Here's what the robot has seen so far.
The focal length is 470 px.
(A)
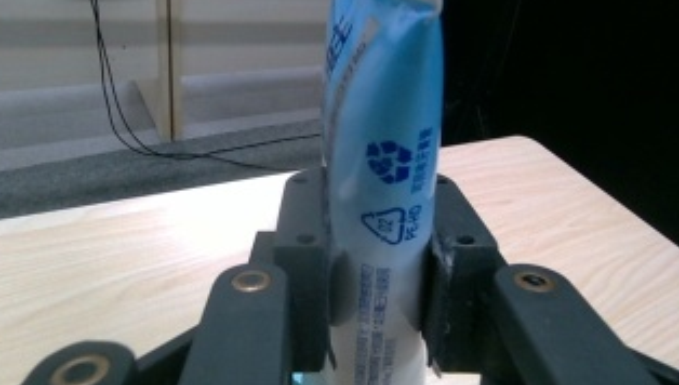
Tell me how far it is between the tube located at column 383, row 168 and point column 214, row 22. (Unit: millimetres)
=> 1533
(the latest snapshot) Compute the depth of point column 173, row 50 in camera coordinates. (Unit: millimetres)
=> 1434
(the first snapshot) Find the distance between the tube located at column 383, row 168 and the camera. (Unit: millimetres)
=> 74
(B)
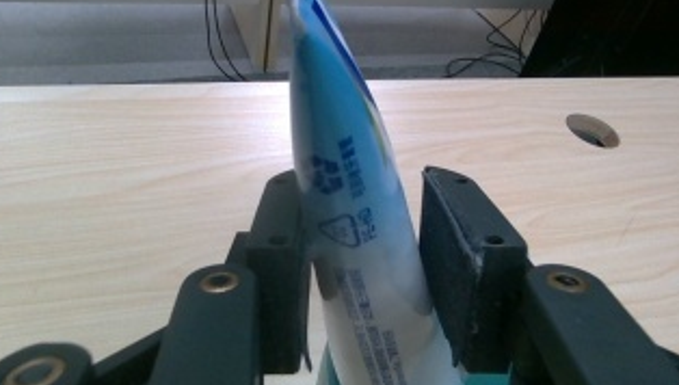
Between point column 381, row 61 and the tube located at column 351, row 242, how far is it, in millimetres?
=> 1788
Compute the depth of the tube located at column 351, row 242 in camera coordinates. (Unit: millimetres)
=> 81
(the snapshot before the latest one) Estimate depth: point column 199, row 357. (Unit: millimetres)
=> 57
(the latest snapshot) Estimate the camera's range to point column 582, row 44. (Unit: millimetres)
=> 1408
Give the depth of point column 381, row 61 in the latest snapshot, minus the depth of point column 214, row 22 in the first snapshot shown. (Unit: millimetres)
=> 334
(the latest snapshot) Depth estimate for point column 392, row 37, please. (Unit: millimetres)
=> 1942
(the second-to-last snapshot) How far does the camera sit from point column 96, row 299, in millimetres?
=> 354
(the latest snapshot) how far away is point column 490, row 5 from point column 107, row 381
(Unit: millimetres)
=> 1908
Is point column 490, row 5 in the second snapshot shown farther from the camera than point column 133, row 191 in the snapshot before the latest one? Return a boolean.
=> true
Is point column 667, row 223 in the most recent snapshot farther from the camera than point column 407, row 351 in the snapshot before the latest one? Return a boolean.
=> true
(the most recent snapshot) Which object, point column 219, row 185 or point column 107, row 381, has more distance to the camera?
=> point column 219, row 185
